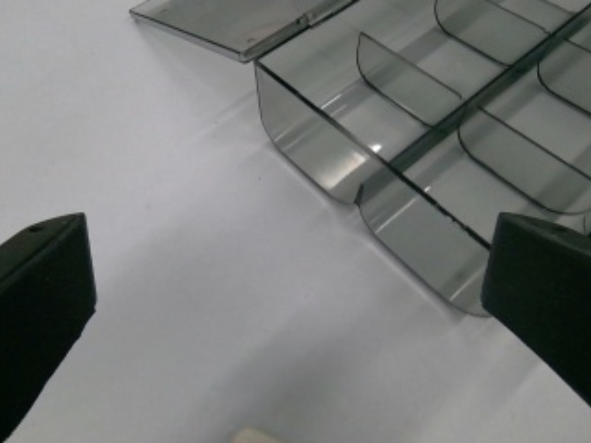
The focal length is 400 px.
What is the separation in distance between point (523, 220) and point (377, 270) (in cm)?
7.8

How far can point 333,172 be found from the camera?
159mm

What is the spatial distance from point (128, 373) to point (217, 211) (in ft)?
0.238

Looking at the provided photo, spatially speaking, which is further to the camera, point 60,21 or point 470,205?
point 60,21

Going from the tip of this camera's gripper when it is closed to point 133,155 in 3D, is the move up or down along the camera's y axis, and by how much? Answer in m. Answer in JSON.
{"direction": "up", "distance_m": 0.033}

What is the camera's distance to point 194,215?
0.170m

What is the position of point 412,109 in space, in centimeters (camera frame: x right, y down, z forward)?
(5.6, -5.4, 19.9)

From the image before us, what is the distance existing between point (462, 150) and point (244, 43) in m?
0.128

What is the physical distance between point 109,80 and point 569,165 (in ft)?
0.744

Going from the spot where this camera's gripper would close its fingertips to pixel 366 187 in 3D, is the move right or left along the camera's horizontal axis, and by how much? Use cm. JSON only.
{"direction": "right", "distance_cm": 2.5}

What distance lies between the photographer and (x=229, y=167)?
0.182 meters

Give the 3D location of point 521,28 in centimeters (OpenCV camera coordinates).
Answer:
(12.1, -10.4, 22.7)

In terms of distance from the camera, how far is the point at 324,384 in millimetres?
140

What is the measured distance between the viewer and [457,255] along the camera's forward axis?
0.422 ft

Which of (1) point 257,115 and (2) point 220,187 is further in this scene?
(1) point 257,115

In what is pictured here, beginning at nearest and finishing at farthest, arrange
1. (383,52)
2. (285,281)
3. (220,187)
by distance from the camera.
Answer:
(285,281) → (220,187) → (383,52)

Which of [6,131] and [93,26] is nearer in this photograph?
[6,131]

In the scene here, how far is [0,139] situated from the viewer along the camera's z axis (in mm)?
189

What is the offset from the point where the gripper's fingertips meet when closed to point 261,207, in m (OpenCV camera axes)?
(-0.014, -0.008, 0.061)

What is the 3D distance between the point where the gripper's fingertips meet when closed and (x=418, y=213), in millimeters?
43

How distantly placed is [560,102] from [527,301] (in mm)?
158

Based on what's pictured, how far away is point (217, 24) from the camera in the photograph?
229mm

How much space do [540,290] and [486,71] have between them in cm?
16.5

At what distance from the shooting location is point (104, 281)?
15.6 centimetres

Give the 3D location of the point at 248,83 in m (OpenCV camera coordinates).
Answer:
(-0.025, -0.072, 0.207)

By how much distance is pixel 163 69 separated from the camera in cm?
21.2

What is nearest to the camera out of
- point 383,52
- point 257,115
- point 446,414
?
point 446,414
